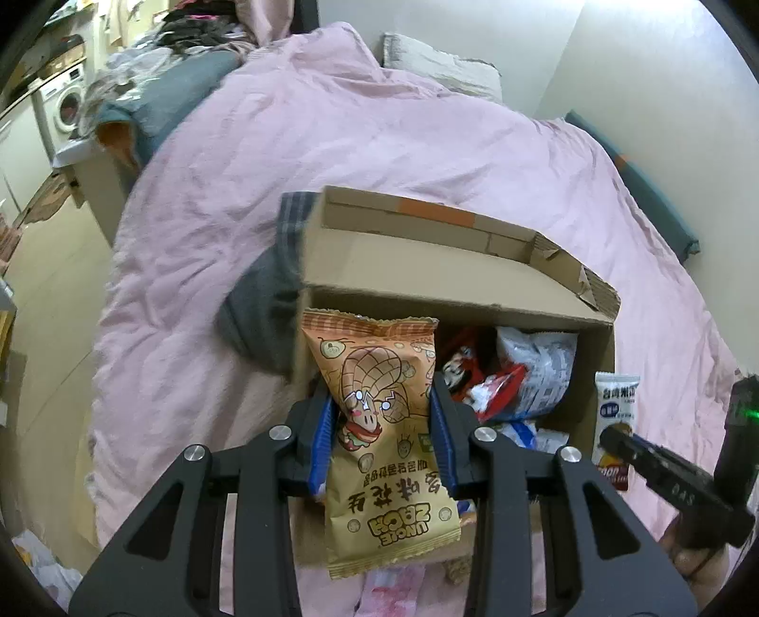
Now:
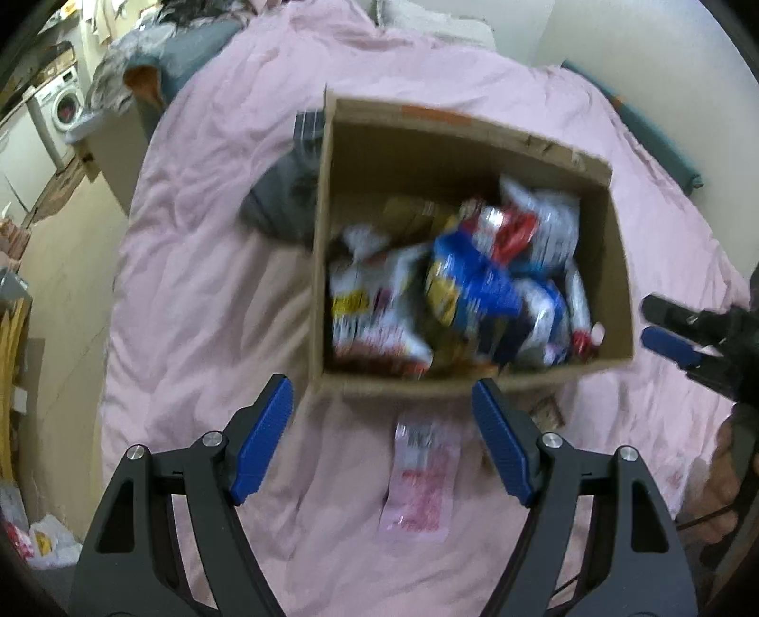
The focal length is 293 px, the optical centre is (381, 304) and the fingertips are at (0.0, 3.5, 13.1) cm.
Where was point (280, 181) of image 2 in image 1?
[258, 295]
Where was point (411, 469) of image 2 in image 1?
[380, 586]
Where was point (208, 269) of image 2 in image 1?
[186, 387]
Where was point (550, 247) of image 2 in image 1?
[538, 397]
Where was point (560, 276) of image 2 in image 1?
[545, 416]
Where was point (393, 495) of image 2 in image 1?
[363, 605]
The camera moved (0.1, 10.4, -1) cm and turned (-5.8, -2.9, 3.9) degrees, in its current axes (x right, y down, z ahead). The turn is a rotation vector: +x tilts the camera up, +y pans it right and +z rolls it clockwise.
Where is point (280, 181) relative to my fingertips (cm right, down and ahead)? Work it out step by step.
In image 1: (258, 295)
Lens distortion: too large to triangulate
Estimated depth: about 28.3 cm
Right of the camera: about -10.9 cm
Down from the camera: about -13.3 cm
Offset = (right, down, depth) - fingertips = (-10.9, -13.3, 28.3) - (0.0, 3.5, 13.1) = (-10.9, -16.8, 15.2) cm
Between the fingers? no
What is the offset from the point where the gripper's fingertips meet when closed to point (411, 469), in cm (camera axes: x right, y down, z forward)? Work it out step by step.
In image 1: (380, 586)
Lens distortion: too large to triangulate
Estimated depth: about 20.3 cm
Right of the camera: about 2.3 cm
Down from the camera: about 12.9 cm
Offset = (right, down, depth) - fingertips = (2.3, 12.9, 20.3) - (0.0, 3.5, 13.1) = (2.3, 9.4, 7.2) cm
Between the fingers? no
